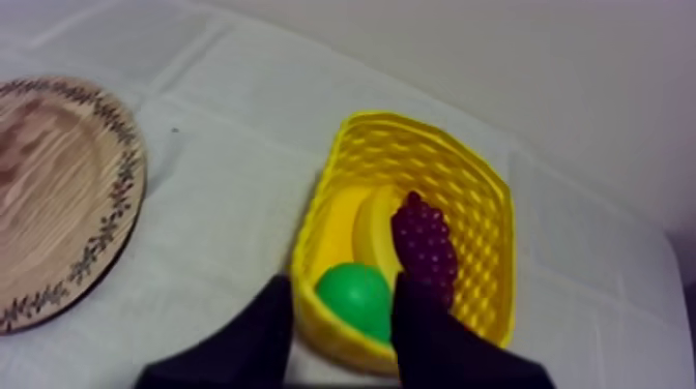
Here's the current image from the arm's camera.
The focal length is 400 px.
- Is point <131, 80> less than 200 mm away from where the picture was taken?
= no
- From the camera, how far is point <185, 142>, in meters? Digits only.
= 0.393
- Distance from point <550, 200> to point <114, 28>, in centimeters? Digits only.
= 66.8
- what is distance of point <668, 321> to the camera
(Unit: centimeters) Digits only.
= 51.1
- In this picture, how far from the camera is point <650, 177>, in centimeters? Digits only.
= 57.5
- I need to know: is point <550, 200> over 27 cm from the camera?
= yes
